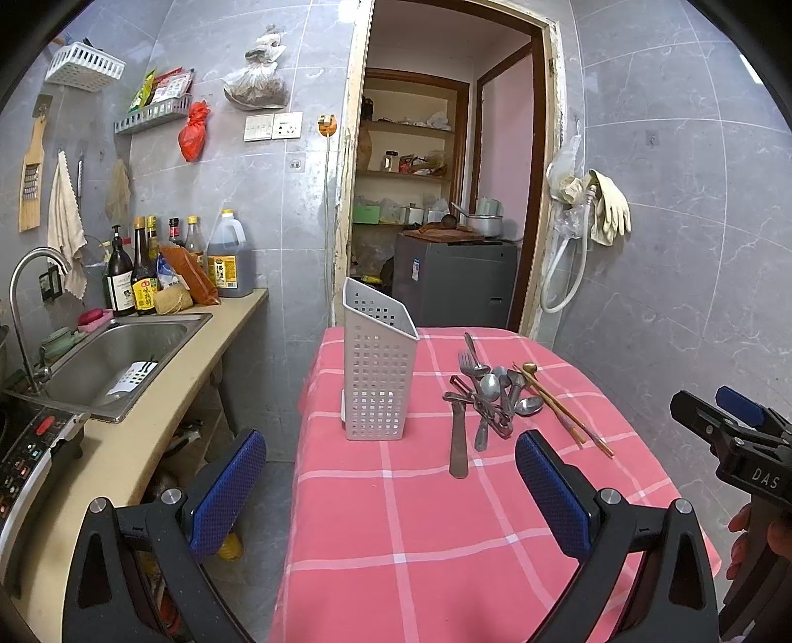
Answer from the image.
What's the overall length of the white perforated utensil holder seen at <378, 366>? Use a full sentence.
At its longest, the white perforated utensil holder seen at <378, 366> measures roughly 18.4 cm.

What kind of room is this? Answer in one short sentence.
It is a small kitchen with grey tiled walls.

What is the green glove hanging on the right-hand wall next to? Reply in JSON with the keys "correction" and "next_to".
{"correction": "the glove is cream-coloured, not green", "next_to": "a white hose"}

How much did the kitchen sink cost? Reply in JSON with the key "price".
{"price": "can't tell from the photo"}

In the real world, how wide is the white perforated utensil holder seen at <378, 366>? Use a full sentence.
A grasp on the white perforated utensil holder seen at <378, 366> requires a jaw opening of about 7.1 cm.

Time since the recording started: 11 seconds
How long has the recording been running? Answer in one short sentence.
The recording has been running for 11 seconds.

